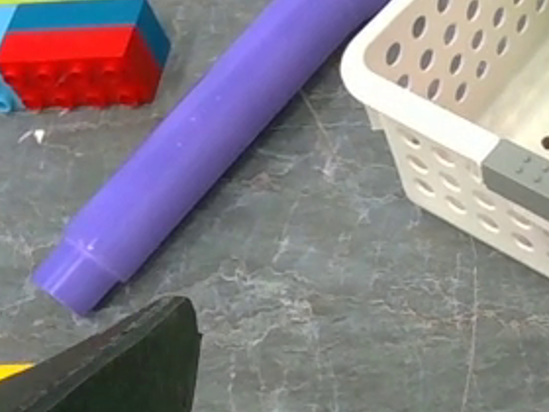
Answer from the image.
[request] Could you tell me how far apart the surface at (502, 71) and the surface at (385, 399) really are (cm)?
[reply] 14.7 cm
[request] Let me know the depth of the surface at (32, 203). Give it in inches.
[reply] The surface at (32, 203) sits about 15.6 in away.
